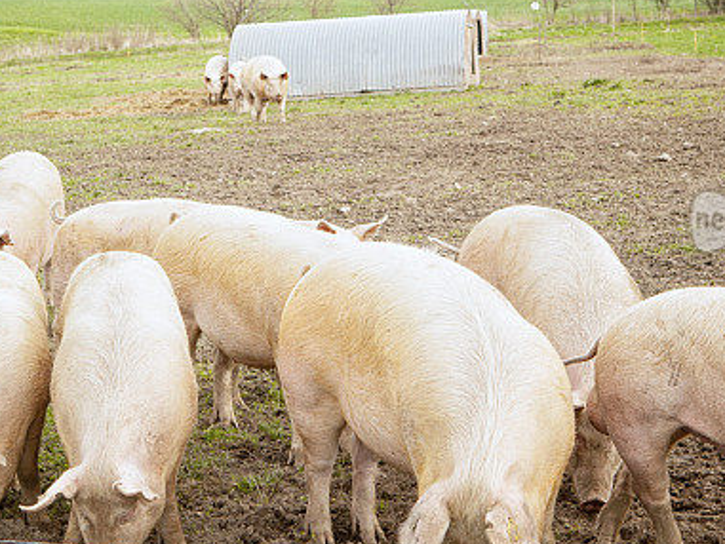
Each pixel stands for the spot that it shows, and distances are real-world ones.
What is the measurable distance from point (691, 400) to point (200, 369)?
3785 mm

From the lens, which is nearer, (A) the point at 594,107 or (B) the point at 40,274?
(B) the point at 40,274

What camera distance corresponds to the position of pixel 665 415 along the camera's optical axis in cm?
506

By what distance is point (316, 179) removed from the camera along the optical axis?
13.8 m

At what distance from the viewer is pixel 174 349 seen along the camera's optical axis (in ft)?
18.1

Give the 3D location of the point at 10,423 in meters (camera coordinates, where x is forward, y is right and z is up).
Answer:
(5.49, -1.62, -0.69)

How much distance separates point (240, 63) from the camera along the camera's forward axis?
21.8m

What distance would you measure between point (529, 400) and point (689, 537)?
1.33 meters

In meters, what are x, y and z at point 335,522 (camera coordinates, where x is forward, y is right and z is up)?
(5.68, -0.13, -1.18)

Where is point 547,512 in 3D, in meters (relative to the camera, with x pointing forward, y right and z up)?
(4.55, 0.70, -0.91)

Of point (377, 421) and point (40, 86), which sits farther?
point (40, 86)

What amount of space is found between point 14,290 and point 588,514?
3.16m

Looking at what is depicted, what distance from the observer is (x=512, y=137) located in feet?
53.2

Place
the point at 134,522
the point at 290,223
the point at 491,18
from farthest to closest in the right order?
the point at 491,18 → the point at 290,223 → the point at 134,522

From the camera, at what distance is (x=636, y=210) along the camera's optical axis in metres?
11.4

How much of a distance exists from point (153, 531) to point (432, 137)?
1209 cm

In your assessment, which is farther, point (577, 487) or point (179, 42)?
point (179, 42)

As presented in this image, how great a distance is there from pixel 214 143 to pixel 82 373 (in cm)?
1224

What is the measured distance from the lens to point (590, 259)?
20.4ft

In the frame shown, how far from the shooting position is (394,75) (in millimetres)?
24636

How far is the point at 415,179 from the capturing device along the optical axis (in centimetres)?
1361

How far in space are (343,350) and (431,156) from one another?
10.4 metres

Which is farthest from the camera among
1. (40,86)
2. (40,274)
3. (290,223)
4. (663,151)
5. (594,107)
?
(40,86)
